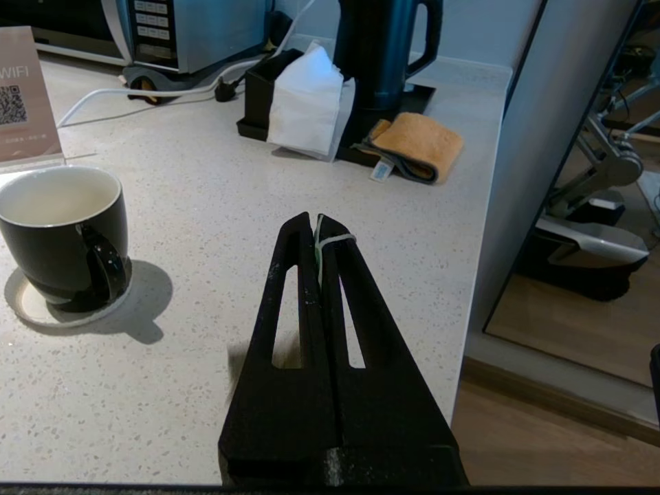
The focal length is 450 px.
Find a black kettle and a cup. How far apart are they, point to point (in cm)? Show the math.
Black kettle: pixel (376, 25), depth: about 67.7 cm
Cup: pixel (58, 207), depth: about 36.8 cm
Difference in the image plane: about 45.5 cm
Depth difference = 67.7 - 36.8 = 30.9 cm
Straight-line distance = sqrt(difference in the image plane^2 + depth difference^2) = sqrt(45.5^2 + 30.9^2) = 55.0 cm
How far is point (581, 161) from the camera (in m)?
1.645
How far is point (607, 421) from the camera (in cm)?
117.7
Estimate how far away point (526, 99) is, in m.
0.893
